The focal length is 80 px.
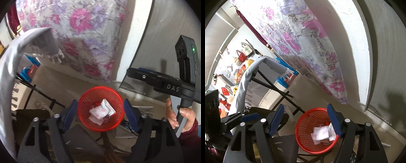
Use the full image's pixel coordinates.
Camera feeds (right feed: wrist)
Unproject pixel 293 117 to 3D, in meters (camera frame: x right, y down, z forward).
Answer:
(-0.124, 0.316, 0.702)

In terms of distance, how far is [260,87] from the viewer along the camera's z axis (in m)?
1.075

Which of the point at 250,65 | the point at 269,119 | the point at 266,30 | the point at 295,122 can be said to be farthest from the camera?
the point at 295,122

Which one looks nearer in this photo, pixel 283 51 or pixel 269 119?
pixel 269 119

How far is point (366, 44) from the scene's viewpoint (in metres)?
0.136

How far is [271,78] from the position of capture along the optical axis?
1060mm

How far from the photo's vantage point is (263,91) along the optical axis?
3.646ft

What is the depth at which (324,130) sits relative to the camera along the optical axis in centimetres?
32.6

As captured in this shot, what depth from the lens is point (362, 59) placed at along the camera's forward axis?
187 millimetres

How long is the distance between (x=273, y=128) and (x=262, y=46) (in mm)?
2783

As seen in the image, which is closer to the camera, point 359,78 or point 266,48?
point 359,78

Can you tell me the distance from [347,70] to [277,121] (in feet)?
1.007

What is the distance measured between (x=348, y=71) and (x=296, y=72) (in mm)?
1286

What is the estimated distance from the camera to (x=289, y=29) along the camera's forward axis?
0.542 ft

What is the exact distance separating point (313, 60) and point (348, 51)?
0.393 ft

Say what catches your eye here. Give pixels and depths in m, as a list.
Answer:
- floral curtain [305, 41]: 0.170 m
- beige floor [312, 92]: 0.997 m
- black-legged desk [274, 87]: 0.725 m
- grey fringed cloth [242, 80]: 0.239 m
- white wall [353, 52]: 0.199 m

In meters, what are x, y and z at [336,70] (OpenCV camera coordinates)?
(0.092, -0.045, 0.228)

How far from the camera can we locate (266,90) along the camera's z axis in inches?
44.57
